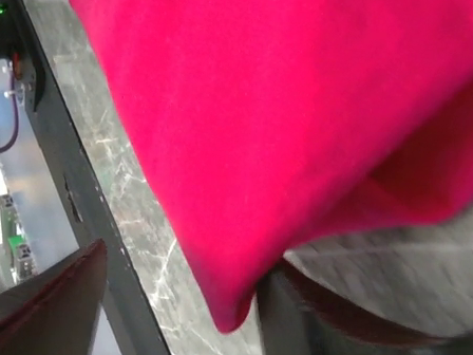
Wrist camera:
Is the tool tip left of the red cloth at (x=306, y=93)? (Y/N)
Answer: Y
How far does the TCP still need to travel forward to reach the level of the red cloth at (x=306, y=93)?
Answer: 8 millimeters
